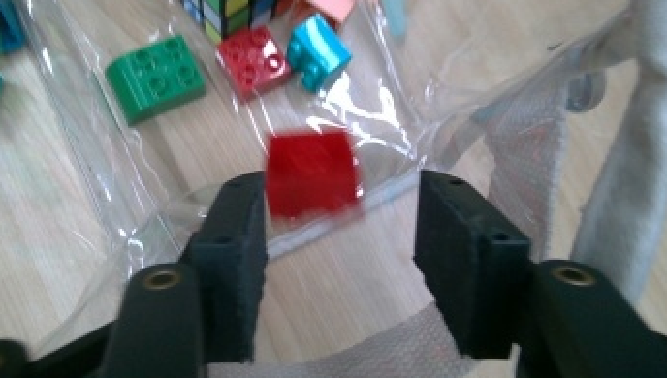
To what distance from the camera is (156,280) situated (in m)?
0.066

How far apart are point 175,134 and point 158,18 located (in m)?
0.072

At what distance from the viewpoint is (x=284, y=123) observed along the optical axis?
25.0 centimetres

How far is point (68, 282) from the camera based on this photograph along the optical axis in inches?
8.31

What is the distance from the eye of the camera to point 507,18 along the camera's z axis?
30.3 centimetres

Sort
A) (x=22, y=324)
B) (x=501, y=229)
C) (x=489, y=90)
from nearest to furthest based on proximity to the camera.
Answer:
(x=501, y=229) → (x=22, y=324) → (x=489, y=90)

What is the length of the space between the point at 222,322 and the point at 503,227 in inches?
2.00

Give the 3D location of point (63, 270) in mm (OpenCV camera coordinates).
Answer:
(-140, 42, 211)

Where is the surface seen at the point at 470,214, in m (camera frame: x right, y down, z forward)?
(0.025, 0.005, 0.079)

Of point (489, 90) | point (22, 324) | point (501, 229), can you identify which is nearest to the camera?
point (501, 229)

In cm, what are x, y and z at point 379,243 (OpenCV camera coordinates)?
(2.7, 3.2, 25.5)

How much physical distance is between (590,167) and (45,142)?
0.342m

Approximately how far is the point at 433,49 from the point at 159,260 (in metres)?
0.216

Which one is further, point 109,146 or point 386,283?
point 386,283

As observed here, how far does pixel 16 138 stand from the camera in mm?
213

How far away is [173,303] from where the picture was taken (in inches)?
2.36

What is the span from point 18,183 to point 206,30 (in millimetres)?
131

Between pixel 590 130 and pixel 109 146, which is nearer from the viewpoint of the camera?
pixel 109 146

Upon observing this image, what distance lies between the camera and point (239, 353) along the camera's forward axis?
73mm

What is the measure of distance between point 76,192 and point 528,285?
224 mm

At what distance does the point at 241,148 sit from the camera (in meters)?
0.242

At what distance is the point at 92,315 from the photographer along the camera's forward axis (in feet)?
0.694

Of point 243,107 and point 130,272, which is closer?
point 130,272
